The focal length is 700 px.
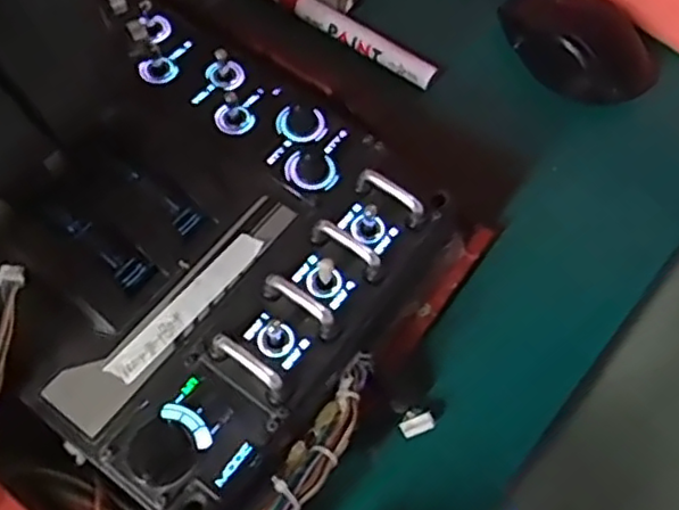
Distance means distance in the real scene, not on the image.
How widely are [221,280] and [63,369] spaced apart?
0.228 feet

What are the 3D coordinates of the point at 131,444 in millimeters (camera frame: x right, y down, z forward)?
(-76, 68, 261)

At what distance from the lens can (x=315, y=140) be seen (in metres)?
0.324

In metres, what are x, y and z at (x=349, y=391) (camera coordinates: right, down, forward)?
(0.004, 0.056, 0.296)

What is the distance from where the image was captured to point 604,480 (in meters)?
1.650

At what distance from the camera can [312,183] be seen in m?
0.314

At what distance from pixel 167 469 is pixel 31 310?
0.086m

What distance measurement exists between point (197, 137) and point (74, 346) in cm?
10.8

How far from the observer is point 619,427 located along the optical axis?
62.99 inches

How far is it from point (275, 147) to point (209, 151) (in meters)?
0.030

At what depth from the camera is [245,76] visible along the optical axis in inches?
13.47

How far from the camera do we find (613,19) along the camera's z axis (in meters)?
0.410

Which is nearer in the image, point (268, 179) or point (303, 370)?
point (303, 370)

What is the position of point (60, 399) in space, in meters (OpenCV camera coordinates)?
(-0.106, 0.054, 0.273)

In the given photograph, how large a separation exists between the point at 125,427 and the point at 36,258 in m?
0.081

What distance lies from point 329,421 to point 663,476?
1.524 m

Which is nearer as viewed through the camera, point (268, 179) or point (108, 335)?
point (108, 335)

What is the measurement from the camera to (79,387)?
0.275 m

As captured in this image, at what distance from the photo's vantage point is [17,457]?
28.8 cm

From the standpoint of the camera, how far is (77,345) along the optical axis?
11.03 inches
